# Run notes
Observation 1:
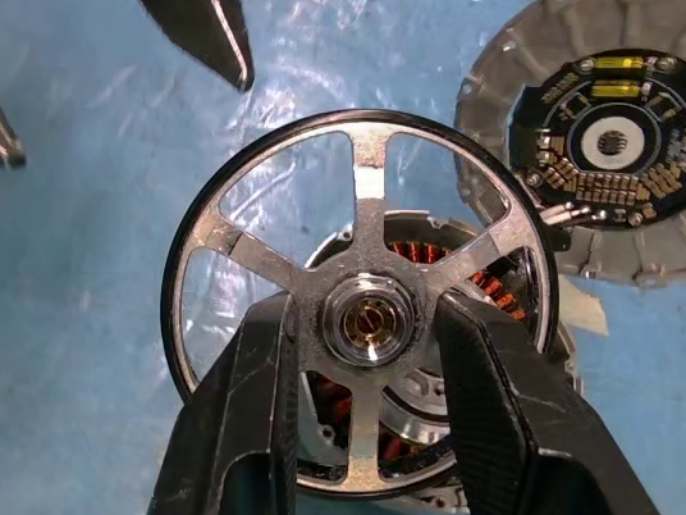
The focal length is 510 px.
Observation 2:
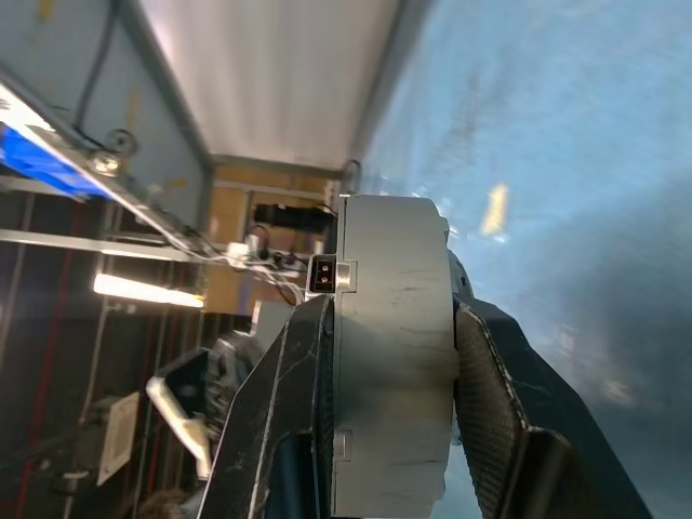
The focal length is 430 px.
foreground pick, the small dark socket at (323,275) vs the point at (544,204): small dark socket at (323,275)
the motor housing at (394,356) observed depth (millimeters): 84
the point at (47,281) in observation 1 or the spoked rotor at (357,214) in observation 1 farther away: point at (47,281) in observation 1
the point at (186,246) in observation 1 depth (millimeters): 96
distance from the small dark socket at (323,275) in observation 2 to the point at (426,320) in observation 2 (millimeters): 27
